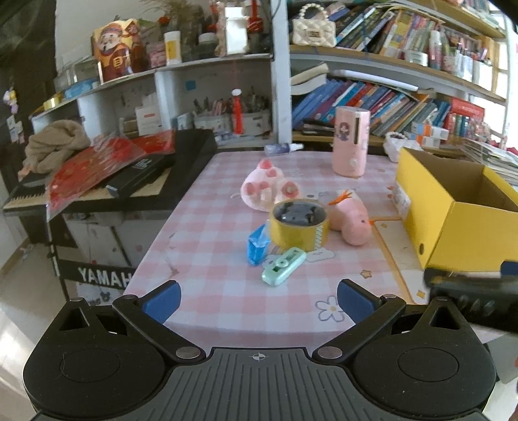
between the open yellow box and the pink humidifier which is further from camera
The pink humidifier.
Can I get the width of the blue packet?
3.0 centimetres.
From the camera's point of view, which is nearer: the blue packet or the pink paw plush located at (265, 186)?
The blue packet.
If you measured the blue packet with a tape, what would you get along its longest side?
5.0 centimetres.
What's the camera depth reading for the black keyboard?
49.7 centimetres.
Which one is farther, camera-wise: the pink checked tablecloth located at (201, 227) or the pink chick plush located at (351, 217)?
The pink checked tablecloth.
